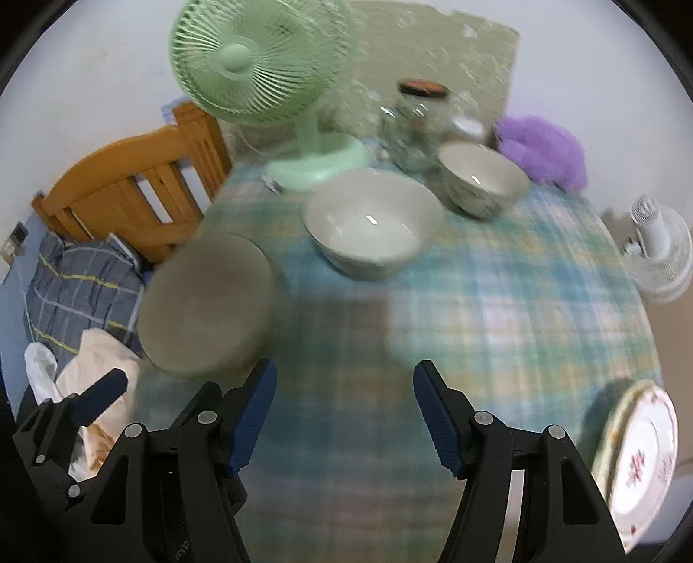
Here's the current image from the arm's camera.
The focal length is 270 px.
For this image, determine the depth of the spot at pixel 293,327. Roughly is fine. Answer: I'd estimate 0.24 meters.
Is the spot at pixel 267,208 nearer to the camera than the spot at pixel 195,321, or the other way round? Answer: It looks like the spot at pixel 195,321 is nearer.
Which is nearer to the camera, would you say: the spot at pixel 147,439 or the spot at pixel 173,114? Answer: I'd say the spot at pixel 147,439.
